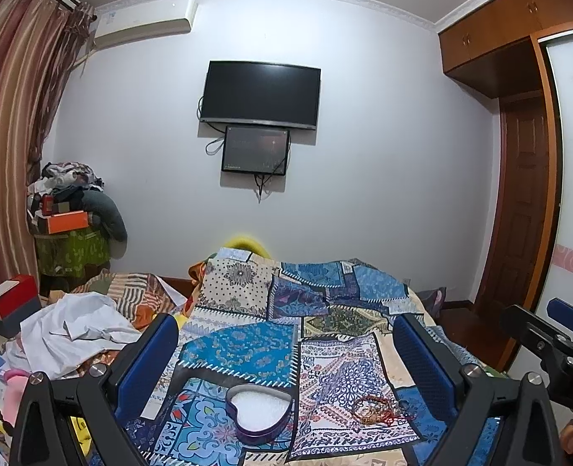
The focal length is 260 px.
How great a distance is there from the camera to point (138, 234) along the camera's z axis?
1.59 metres

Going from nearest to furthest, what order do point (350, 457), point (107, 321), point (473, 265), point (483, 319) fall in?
point (350, 457)
point (107, 321)
point (483, 319)
point (473, 265)

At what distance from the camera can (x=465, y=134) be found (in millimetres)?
1654

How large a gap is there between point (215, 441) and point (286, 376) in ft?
0.62

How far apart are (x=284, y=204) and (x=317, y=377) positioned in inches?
51.81

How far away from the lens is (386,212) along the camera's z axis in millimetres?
1719

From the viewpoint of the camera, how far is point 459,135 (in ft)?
5.42

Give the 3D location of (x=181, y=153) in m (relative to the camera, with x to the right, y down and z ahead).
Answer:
(-0.682, -0.524, 1.522)

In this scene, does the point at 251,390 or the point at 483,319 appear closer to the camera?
the point at 251,390

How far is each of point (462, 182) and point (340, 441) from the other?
7.019 ft

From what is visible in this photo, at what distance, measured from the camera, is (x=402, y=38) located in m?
1.46

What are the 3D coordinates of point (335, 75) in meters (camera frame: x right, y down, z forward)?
(0.334, -1.076, 1.502)

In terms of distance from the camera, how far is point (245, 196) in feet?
5.31

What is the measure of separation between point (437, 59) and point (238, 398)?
246.9 cm

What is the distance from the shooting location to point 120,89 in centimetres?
137.2

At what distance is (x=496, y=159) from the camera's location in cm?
167.8

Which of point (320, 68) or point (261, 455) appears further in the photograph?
point (320, 68)

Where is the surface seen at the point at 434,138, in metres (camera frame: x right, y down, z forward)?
(1.123, -0.727, 1.640)

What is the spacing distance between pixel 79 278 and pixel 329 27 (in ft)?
7.71

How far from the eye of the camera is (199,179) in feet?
5.15

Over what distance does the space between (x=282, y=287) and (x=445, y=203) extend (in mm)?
1609

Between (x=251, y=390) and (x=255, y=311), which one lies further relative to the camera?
(x=255, y=311)

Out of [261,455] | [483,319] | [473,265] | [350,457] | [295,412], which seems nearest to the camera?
[350,457]
